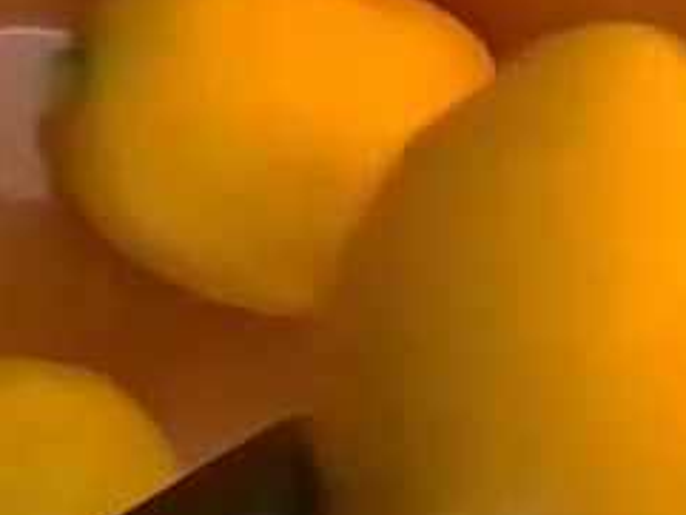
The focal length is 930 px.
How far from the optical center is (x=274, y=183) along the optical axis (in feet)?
0.42

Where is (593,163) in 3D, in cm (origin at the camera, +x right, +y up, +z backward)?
(2.2, 0.8, -7.9)

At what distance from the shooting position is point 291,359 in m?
0.18

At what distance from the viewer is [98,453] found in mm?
132

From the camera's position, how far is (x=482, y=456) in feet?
0.26

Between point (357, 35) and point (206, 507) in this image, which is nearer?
point (206, 507)

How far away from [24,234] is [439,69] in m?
0.08

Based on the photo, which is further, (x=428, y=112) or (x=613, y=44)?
(x=428, y=112)

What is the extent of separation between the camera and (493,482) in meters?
0.08

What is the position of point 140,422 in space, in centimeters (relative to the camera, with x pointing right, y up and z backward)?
(-2.9, -2.4, -14.2)

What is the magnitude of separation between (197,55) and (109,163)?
19mm

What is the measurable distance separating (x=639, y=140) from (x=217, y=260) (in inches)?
2.77

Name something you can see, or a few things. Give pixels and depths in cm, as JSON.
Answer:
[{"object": "rounded yellow-orange toy fruit", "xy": [596, 396], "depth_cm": 7.4}]

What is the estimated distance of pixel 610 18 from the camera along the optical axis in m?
0.14

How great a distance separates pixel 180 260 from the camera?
0.14m

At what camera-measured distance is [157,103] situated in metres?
0.13

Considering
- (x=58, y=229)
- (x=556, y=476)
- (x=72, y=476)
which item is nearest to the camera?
(x=556, y=476)

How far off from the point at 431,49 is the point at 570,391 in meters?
0.08
